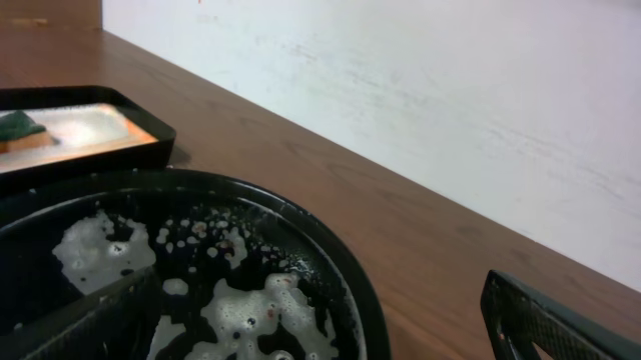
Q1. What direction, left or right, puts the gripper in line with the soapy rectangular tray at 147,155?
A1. left

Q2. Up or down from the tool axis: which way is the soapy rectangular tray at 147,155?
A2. down

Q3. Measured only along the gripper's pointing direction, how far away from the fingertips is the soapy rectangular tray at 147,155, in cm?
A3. roughly 29.2 cm

